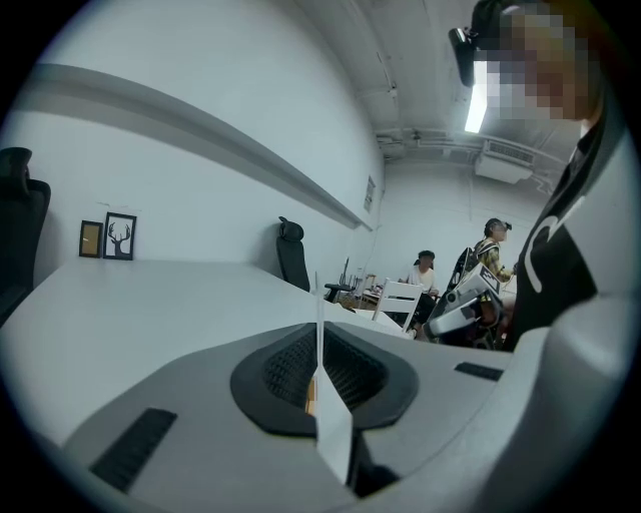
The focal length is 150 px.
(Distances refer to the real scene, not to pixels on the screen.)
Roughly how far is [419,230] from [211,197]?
2940 millimetres

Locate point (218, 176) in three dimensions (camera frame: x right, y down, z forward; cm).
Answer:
(-56.7, -43.4, 70.2)

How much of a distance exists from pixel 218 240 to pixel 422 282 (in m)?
2.50

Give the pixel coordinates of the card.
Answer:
[332,433]

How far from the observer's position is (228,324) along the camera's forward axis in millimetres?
327

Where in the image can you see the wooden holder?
[310,396]

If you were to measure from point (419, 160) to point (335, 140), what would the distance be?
7.570 ft

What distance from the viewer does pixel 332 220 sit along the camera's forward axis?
177.8cm

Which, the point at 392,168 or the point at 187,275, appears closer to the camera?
the point at 187,275

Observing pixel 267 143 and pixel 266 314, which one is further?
pixel 267 143

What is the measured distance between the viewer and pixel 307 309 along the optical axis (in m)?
0.54

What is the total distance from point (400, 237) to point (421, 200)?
32.29 inches

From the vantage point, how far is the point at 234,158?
74.1cm

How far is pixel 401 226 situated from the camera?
2.60 metres

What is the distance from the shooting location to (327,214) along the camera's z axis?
1.67 meters

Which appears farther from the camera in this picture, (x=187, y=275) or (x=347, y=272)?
(x=347, y=272)

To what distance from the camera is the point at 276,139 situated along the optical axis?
781 mm

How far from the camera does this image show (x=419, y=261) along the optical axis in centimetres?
208.8

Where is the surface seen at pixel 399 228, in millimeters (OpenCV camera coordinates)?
(1481, -470, 2616)
